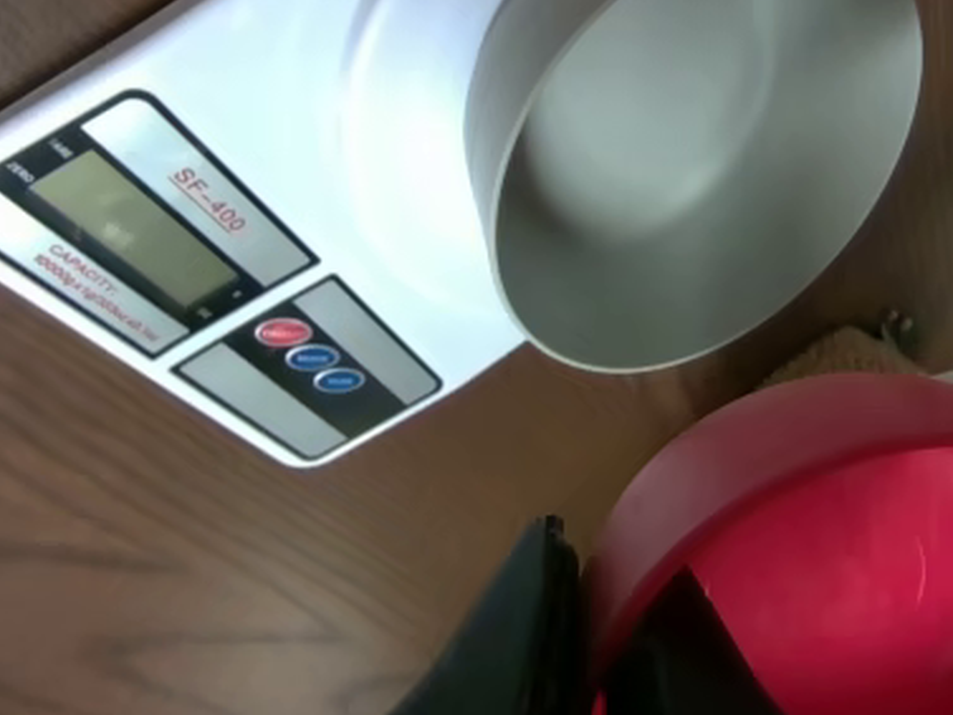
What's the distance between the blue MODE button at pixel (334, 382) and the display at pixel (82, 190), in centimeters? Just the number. 9.7
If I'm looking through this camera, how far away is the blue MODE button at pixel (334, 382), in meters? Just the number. 0.263
